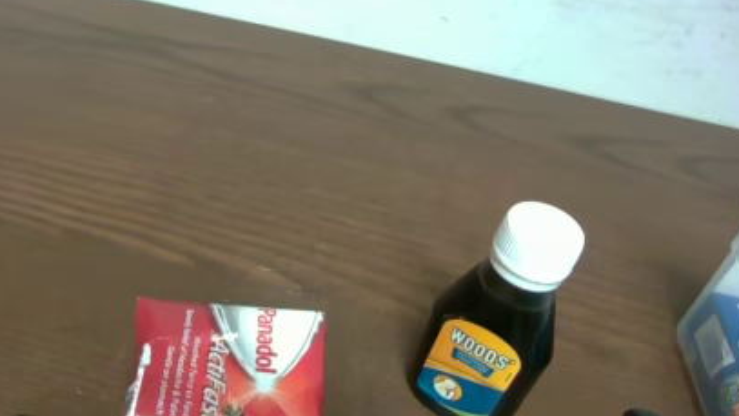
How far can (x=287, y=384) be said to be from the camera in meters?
0.239

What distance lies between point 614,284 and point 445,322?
18.2 cm

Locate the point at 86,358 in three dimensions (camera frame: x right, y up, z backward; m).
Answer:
(-0.134, -0.071, -0.263)

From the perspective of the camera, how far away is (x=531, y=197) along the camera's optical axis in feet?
1.471

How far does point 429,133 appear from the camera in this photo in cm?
49.1

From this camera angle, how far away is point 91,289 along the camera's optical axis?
0.296 m

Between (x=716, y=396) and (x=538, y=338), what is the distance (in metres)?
0.139

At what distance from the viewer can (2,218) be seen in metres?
0.321

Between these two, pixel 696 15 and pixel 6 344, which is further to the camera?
pixel 696 15

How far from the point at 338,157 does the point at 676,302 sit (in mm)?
244

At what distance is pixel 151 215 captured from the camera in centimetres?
35.0

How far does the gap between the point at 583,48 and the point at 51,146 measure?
0.478 metres

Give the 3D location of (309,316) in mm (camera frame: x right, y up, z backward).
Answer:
(-28, -50, -268)

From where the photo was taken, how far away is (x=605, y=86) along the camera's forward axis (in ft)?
1.997

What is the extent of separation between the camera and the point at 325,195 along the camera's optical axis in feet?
1.311

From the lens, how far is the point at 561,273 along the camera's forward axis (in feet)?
0.731

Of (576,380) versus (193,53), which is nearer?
(576,380)

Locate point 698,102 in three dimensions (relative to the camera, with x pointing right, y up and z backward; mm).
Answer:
(321, 103, -611)

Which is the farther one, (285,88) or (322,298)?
(285,88)

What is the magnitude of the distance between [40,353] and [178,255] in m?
0.091

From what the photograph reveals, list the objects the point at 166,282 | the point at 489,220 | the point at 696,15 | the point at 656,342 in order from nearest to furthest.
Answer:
1. the point at 166,282
2. the point at 656,342
3. the point at 489,220
4. the point at 696,15

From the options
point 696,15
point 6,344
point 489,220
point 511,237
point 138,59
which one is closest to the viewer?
point 511,237

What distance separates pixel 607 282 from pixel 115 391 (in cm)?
30.1
